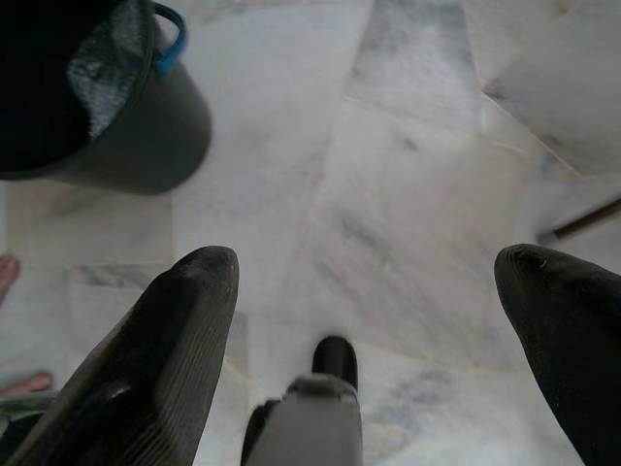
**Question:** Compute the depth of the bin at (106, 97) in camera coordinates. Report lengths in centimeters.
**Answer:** 61.2

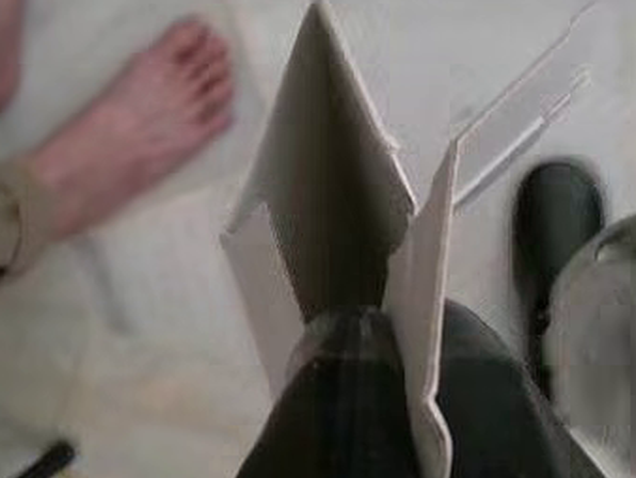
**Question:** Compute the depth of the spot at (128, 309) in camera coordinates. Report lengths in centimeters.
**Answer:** 68.9

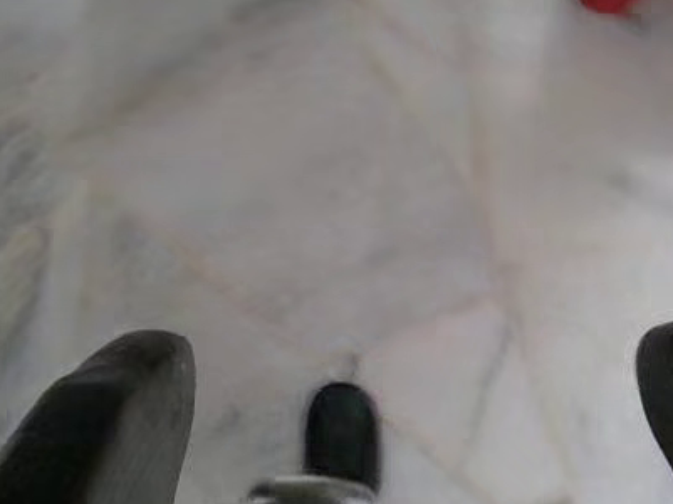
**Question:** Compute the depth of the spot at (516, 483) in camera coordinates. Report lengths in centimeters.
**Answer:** 60.2

